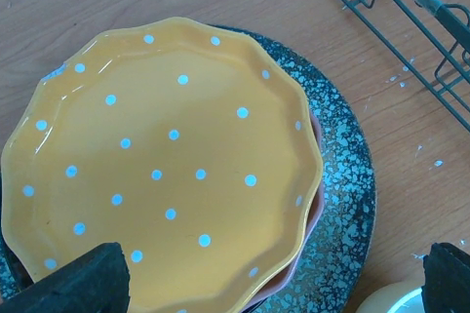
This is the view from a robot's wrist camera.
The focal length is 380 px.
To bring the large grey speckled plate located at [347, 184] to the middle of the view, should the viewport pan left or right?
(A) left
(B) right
B

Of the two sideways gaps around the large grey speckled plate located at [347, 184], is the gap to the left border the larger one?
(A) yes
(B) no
A

